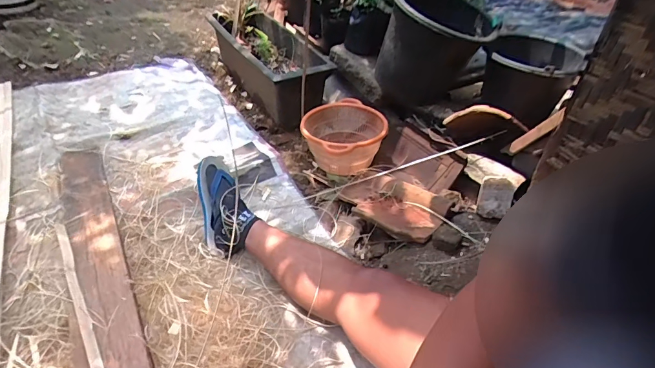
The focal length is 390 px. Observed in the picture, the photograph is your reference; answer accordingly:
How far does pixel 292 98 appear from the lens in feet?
4.014

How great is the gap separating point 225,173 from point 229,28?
2.324 feet

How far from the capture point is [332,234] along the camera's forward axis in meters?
0.991

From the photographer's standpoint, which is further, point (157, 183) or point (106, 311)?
point (157, 183)

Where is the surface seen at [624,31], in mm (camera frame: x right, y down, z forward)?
(493, -253, 648)

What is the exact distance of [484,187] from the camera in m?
0.976

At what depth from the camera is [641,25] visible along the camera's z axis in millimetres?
627

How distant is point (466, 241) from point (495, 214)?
0.394 feet

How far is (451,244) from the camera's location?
892mm

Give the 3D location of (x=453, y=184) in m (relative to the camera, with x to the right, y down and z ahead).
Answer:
(0.336, 0.003, 1.045)

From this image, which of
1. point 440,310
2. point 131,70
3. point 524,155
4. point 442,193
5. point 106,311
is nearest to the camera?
point 440,310

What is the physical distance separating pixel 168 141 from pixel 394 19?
779 millimetres

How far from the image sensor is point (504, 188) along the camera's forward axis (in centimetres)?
96.5

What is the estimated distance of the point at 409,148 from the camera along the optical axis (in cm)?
116.1

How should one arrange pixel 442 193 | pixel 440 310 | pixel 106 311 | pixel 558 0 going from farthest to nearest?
pixel 558 0 > pixel 442 193 > pixel 106 311 > pixel 440 310

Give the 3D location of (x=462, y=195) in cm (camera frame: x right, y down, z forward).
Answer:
(36.0, 3.0, 104.0)

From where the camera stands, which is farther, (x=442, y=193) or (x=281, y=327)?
(x=442, y=193)

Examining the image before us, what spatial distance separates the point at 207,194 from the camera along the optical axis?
983 millimetres

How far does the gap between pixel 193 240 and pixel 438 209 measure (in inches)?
23.95

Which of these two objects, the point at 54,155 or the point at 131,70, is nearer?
the point at 54,155

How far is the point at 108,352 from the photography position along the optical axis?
616 millimetres

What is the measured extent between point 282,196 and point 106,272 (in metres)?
0.475

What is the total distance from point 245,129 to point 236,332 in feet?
2.475
